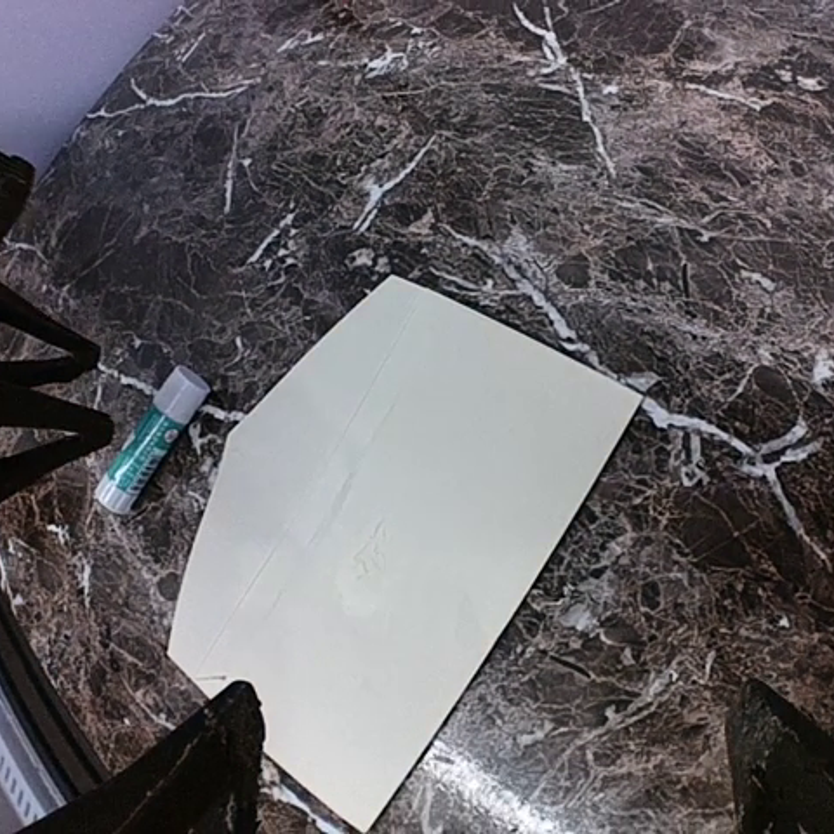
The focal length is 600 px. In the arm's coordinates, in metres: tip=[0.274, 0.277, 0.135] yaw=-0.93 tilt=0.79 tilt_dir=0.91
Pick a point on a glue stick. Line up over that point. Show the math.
Glue stick: at (183, 395)
Spot straight below the gripper: (585, 655)
Offset right in the picture ≈ -0.198 m
Offset up in the picture ≈ 0.119 m
Picture right, in the arm's axes = (cos(yaw), sin(yaw)) = (cos(-0.93), sin(-0.93)) = (0.598, -0.802)
Picture up, in the arm's axes = (-sin(yaw), cos(yaw)) = (0.802, 0.598)
Move = offset right * picture right + offset up * picture up = -0.198 * (0.598, -0.802) + 0.119 * (0.802, 0.598) = (-0.023, 0.230) m
Target = tip + move = (0.274, 0.277) + (-0.023, 0.230) = (0.251, 0.507) m
Distance to move = sqrt((-0.023)^2 + 0.230^2) = 0.231 m
Lined up already (within 0.02 m)? 0.231 >= 0.02, so no
